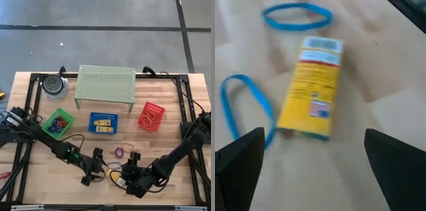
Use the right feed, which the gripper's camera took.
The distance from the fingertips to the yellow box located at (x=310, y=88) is 4.8 cm.
